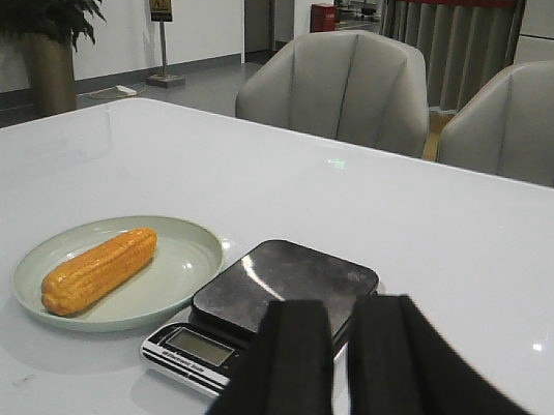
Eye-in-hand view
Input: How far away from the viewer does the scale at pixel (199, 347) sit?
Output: 0.418 m
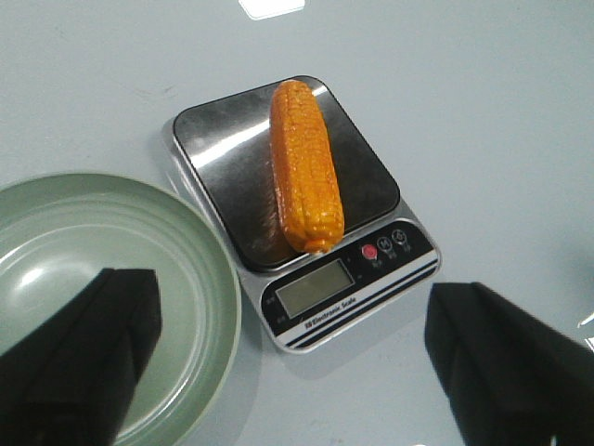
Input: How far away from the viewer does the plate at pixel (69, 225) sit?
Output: 0.314 m
